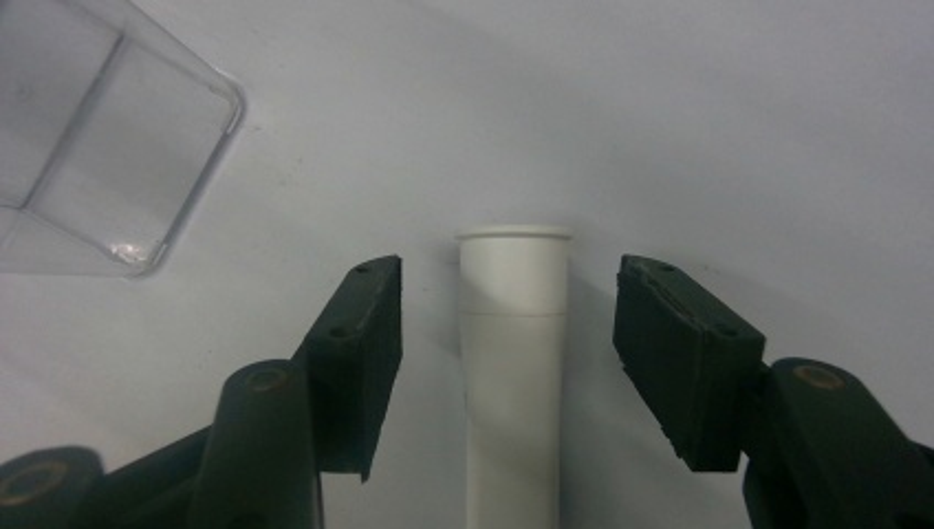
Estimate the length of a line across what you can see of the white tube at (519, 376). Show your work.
Real size ~ 1.9 cm
Endpoints: (463, 376), (560, 376)
Apparent size = 560 - 463 = 97 px
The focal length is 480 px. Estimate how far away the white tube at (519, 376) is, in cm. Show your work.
Distance from the camera = focal length * real size / apparent size = 480 * 1.9 / 97 = 9.4 cm
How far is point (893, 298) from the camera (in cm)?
11.7
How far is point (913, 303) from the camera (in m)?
0.12
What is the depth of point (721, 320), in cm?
7.1
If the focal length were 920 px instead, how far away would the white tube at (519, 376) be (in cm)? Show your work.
Distance from the camera = focal length * real size / apparent size = 920 * 1.9 / 97 = 18.0 cm
